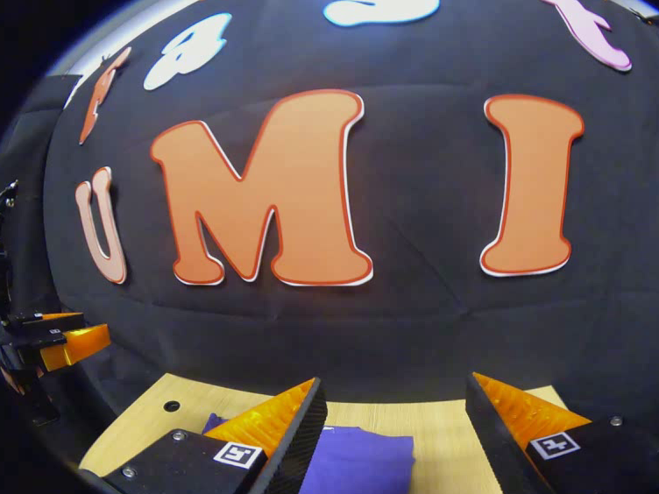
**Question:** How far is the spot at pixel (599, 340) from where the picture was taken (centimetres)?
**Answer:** 36.1

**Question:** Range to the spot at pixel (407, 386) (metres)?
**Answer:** 0.495

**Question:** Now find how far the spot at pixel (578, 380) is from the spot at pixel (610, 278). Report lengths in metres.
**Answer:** 0.332

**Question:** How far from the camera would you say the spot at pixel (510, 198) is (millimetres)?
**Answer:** 325

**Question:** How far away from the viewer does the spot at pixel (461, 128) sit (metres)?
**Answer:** 0.309

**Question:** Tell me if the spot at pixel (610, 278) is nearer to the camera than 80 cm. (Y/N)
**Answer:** Y

